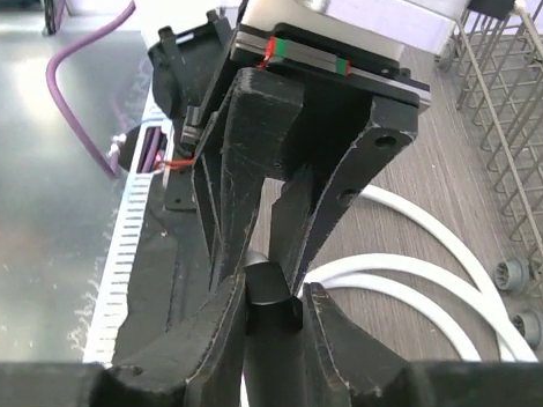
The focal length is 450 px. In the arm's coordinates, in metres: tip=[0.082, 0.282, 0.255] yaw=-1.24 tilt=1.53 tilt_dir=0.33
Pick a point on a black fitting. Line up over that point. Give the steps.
Black fitting: pixel (273, 353)
Spot straight below the gripper: (272, 292)
Offset right in the picture ≈ 0.000 m
Offset up in the picture ≈ -0.018 m
Picture right, in the arm's axes = (cos(yaw), sin(yaw)) = (cos(-1.24), sin(-1.24)) = (0.325, -0.946)
Picture up, in the arm's axes = (-sin(yaw), cos(yaw)) = (0.946, 0.325)
Move = offset right · picture right + offset up · picture up = 0.000 · (0.325, -0.946) + (-0.018) · (0.946, 0.325) = (-0.017, -0.006) m
New position = tip + move = (0.082, 0.282) + (-0.017, -0.006) = (0.065, 0.276) m
Length of the move = √((-0.017)² + (-0.006)²) = 0.018 m
Already lined up (within 0.02 m)? 0.018 < 0.02, so yes
